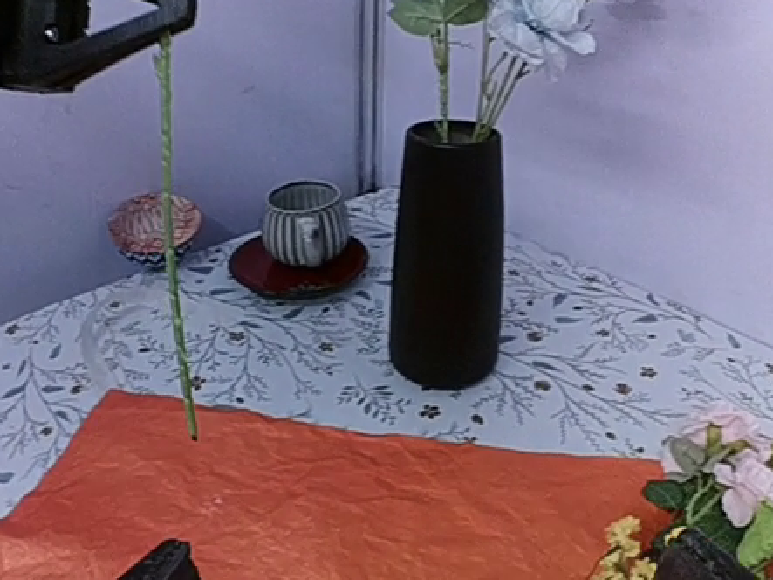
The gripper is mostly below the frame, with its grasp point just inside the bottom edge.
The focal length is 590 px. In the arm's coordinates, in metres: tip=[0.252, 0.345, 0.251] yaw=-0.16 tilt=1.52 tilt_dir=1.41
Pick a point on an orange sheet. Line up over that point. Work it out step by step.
Orange sheet: at (370, 561)
Going straight down, the gripper lands: below the image
Offset right in the image ≈ -0.029 m
Offset up in the image ≈ 0.162 m
Image right, in the arm's axes = (cos(yaw), sin(yaw)) = (cos(-0.16), sin(-0.16)) = (0.987, -0.159)
Image up, in the arm's axes = (-sin(yaw), cos(yaw)) = (0.159, 0.987)
Move = offset right · image right + offset up · image up = -0.029 · (0.987, -0.159) + 0.162 · (0.159, 0.987) = (-0.003, 0.165) m
Goal = tip + move = (0.252, 0.345) + (-0.003, 0.165) = (0.249, 0.510) m
Length of the move = √((-0.003)² + 0.165²) = 0.165 m
Already lined up (within 0.02 m)? 0.165 ≥ 0.02, so no
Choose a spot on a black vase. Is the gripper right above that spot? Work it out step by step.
Black vase: at (447, 273)
Going straight down, the gripper lands: below the image
Offset right in the image ≈ 0.022 m
Offset up in the image ≈ 0.338 m
Image right, in the arm's axes = (cos(yaw), sin(yaw)) = (cos(-0.16), sin(-0.16)) = (0.987, -0.159)
Image up, in the arm's axes = (-sin(yaw), cos(yaw)) = (0.159, 0.987)
Move = offset right · image right + offset up · image up = 0.022 · (0.987, -0.159) + 0.338 · (0.159, 0.987) = (0.075, 0.330) m
Goal = tip + move = (0.252, 0.345) + (0.075, 0.330) = (0.327, 0.675) m
Length of the move = √(0.075² + 0.330²) = 0.338 m
Lined up (within 0.02 m)? 0.338 ≥ 0.02, so no
